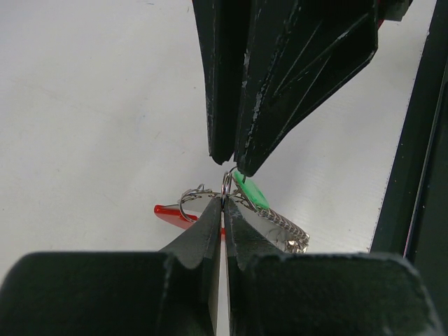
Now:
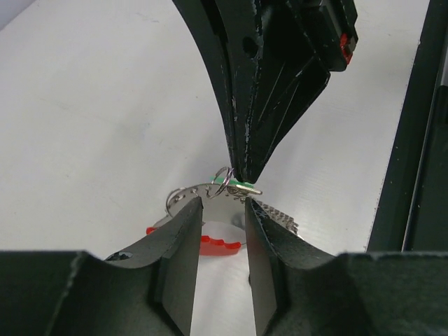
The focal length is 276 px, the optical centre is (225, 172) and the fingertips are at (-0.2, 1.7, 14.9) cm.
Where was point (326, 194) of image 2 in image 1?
[329, 193]
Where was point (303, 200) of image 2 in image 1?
[305, 199]
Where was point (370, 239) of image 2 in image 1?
[373, 241]
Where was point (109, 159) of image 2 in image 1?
[102, 153]
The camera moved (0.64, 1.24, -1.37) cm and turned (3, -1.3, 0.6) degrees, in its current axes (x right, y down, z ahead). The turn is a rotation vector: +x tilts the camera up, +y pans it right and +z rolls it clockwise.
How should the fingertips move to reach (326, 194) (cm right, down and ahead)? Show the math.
Match in image 1: (329, 193)
Lens distortion: small
With the camera's turn undone = (329, 193) rotated by (-3, 1.3, -0.6) degrees = (337, 207)
Disparity in y = 207 - 194 = 13 px
Pixels from centre = 207 - 172 = 35 px
Depth = (focal length * move down - pixels from centre * move ahead) / disparity = (276 * 1.24 - 35 * (-1.37)) / 13 = (342.24 - (-47.95)) / 13 = 390.19 / 13 = 30.0 cm
Right of the camera = (x - centre x) * depth / focal length = (326 - 225) * 30.0 / 276 = 11.0 cm
Down from the camera = (y - centre y) * depth / focal length = (194 - 172) * 30.0 / 276 = 2.4 cm
From the fingertips = (right, down, depth) - fingertips = (11.0, 2.4, 30.0) - (-0.2, 1.7, 14.9) = (11.2, 0.7, 15.1) cm
Between the fingers? no
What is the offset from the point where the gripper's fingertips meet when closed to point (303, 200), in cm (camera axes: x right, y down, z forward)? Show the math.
Match in image 1: (305, 199)
Lens distortion: small
With the camera's turn undone = (305, 199) rotated by (-3, 1.3, -0.6) degrees = (313, 213)
Disparity in y = 213 - 200 = 13 px
Pixels from centre = 213 - 172 = 41 px
Depth = (focal length * move down - pixels from centre * move ahead) / disparity = (276 * 1.24 - 41 * (-1.37)) / 13 = (342.24 - (-56.17)) / 13 = 398.41 / 13 = 30.6 cm
Right of the camera = (x - centre x) * depth / focal length = (303 - 225) * 30.6 / 276 = 8.6 cm
Down from the camera = (y - centre y) * depth / focal length = (200 - 172) * 30.6 / 276 = 3.1 cm
From the fingertips = (right, down, depth) - fingertips = (8.6, 3.1, 30.6) - (-0.2, 1.7, 14.9) = (8.8, 1.4, 15.7) cm
Between the fingers? no
